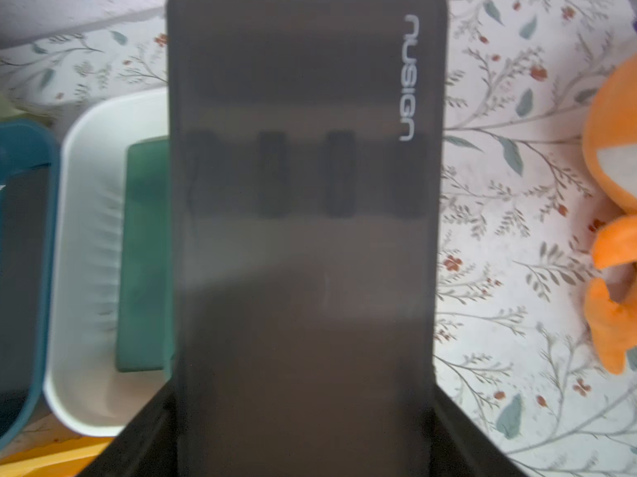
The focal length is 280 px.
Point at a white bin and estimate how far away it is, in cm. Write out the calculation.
Location: (95, 396)
Edges: (104, 436), (108, 100)
Apparent size = √((108 - 104)² + (436 - 100)²) = 336 px
Real size ≈ 24.5 cm
Depth = focal length · real size / apparent size = 280 · 24.5 / 336 = 20.4 cm
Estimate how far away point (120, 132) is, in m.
0.259
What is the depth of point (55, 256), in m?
0.214
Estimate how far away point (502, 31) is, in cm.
28.8
